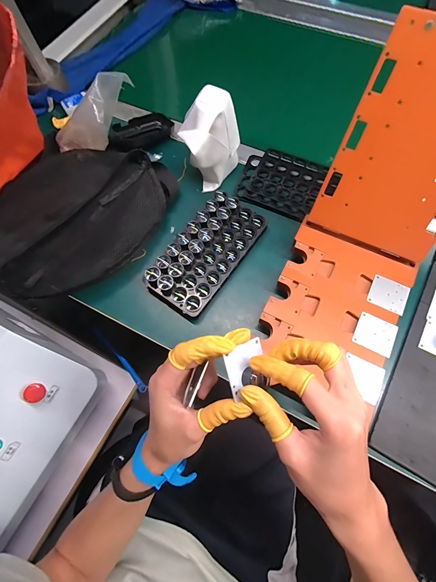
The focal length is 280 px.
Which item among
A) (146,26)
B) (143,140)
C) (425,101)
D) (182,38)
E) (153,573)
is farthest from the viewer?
(182,38)

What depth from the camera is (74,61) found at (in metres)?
0.629

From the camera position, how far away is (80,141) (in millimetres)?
510

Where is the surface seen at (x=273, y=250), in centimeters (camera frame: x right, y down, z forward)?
(8.8, -6.4, 44.4)

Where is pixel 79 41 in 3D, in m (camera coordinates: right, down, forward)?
(-0.325, -0.588, 0.663)

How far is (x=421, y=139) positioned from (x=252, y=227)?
0.229 m

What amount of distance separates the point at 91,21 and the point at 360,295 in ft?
2.946

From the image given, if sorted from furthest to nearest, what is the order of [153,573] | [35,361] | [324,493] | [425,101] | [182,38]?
[182,38]
[35,361]
[153,573]
[425,101]
[324,493]

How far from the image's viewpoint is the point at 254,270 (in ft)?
1.433

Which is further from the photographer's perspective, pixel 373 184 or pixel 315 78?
pixel 315 78

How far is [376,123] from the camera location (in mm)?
329

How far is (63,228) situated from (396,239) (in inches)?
19.17

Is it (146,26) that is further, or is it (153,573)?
(146,26)

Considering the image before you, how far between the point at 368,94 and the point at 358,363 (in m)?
0.316

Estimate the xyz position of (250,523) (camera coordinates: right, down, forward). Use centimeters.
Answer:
(4.7, 33.7, 41.1)

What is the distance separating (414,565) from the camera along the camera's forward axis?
27.18 inches

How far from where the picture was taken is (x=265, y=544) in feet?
1.357

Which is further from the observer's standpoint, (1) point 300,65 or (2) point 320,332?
(1) point 300,65

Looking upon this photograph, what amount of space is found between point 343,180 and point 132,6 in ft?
2.723

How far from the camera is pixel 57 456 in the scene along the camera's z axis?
498mm

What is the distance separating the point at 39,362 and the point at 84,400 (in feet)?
0.337

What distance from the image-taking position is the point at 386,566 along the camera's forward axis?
0.729ft

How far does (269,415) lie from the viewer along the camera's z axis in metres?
0.222
